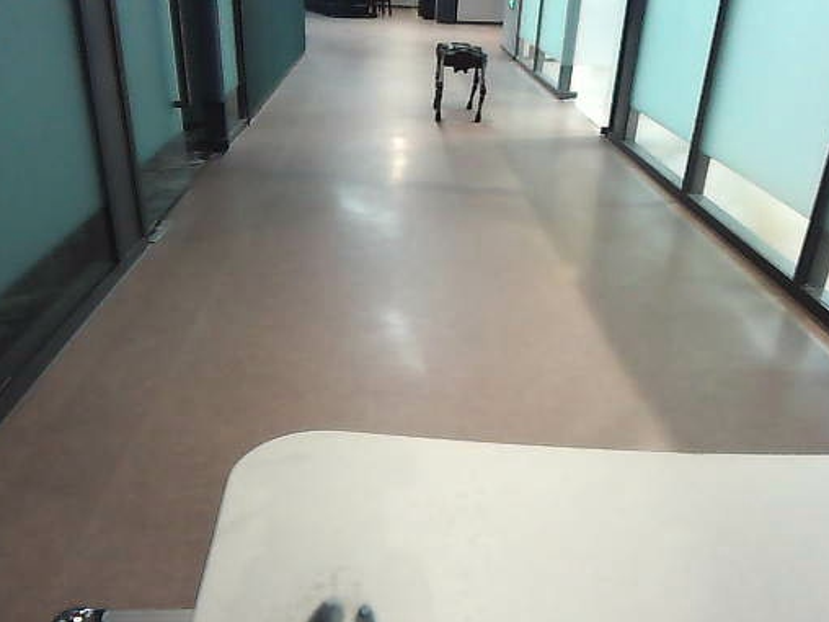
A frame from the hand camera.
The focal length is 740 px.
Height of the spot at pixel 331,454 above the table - 0 millimeters
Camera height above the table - 230 millimeters
